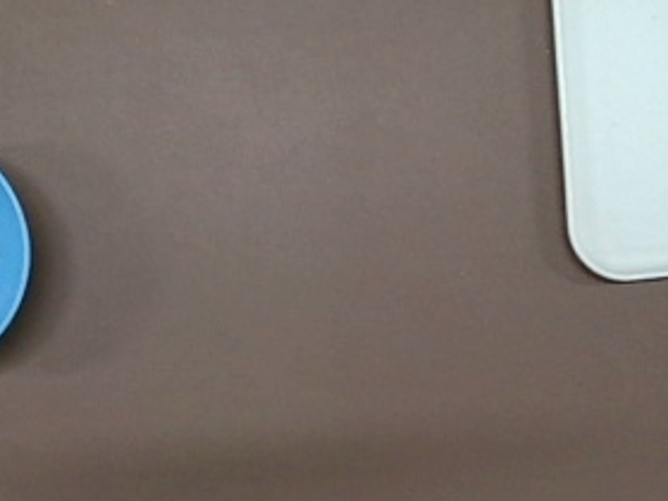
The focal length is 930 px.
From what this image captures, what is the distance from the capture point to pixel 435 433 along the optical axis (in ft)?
1.81

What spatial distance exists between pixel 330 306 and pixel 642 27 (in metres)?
0.24

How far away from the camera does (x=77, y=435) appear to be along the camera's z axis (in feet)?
1.75

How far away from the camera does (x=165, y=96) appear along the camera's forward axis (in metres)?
0.54

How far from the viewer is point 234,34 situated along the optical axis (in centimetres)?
54.5

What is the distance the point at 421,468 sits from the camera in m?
0.55

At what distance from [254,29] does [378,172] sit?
108mm

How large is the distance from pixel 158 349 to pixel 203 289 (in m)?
0.04

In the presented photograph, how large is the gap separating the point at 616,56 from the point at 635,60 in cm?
1.1

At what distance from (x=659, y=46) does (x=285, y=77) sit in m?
0.21

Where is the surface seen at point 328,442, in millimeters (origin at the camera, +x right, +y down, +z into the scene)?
(-4, 115, 545)

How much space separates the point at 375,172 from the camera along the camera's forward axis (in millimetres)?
550

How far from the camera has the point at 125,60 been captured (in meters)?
0.54

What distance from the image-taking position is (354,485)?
0.55 meters

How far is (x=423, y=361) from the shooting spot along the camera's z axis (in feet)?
1.81

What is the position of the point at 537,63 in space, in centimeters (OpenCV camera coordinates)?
(11.5, -10.5, 55.8)

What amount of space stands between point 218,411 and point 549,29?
291 millimetres

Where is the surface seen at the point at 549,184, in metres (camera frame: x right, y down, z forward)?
(0.123, -0.036, 0.558)
